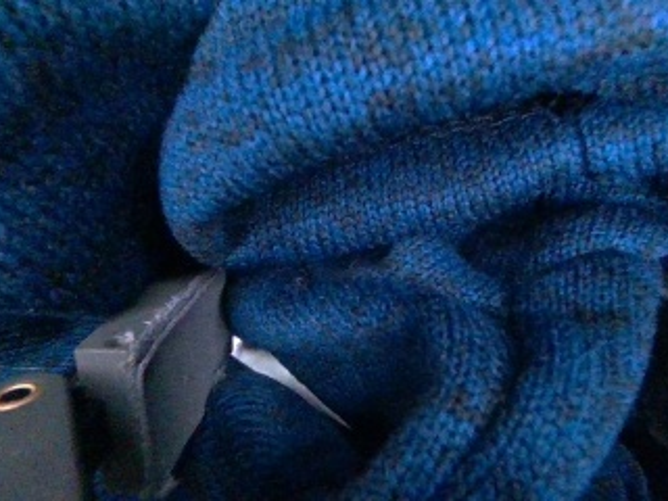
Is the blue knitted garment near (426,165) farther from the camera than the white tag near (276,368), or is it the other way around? the white tag
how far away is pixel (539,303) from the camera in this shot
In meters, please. 0.067 meters
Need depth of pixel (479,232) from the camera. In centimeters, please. 7.2 centimeters
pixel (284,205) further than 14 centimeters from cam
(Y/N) N
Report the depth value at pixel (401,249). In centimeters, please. 7.2 centimeters
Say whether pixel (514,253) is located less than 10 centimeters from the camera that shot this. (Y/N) Y
